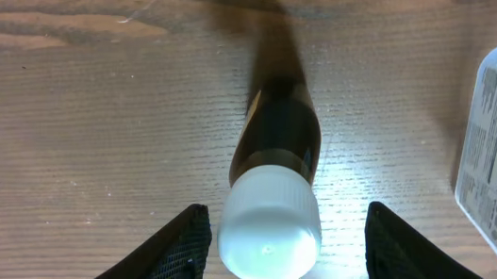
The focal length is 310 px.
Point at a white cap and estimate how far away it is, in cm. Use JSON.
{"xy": [270, 228], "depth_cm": 8.0}
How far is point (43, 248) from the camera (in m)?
0.225
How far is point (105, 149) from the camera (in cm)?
19.9
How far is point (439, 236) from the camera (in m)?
0.218
